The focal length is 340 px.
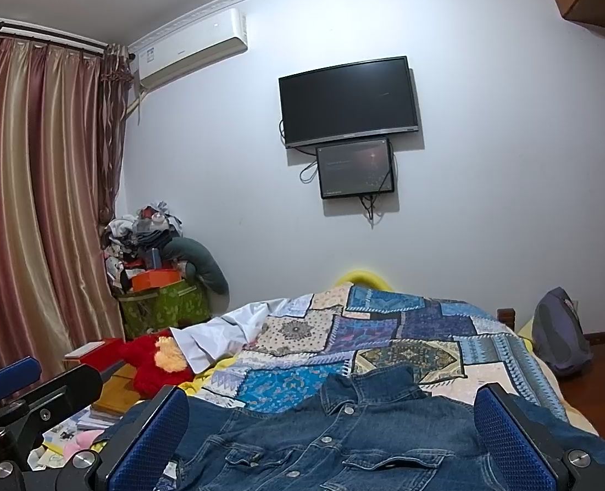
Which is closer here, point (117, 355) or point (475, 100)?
point (117, 355)

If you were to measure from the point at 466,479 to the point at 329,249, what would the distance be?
1.680 m

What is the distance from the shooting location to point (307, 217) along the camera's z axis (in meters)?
1.961

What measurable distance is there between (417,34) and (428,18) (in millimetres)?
143

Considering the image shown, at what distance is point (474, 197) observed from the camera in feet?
5.364

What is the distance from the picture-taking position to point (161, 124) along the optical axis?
2.228 m

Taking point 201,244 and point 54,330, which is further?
point 201,244

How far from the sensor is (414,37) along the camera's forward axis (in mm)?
1609

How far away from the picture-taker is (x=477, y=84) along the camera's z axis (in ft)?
5.040

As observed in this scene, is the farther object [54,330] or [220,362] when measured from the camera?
[54,330]

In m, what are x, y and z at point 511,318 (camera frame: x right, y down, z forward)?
(0.773, 0.255, 1.055)

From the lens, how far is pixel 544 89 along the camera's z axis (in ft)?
4.582

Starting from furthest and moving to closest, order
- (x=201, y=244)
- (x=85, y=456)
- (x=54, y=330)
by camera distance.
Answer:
1. (x=201, y=244)
2. (x=54, y=330)
3. (x=85, y=456)

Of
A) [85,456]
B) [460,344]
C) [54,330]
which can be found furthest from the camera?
[54,330]

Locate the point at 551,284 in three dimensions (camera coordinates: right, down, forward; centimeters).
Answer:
(141.3, 18.2, 152.4)

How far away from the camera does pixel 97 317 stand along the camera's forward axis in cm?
180.2

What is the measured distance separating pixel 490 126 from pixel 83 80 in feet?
9.045

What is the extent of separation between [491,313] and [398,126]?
45.73 inches

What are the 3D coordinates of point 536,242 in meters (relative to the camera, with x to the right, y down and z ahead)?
(1.282, -0.055, 1.535)

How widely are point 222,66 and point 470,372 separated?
2250 millimetres

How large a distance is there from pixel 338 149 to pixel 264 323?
1.097 m

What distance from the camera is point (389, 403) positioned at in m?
0.532

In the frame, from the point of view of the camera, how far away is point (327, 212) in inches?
75.54
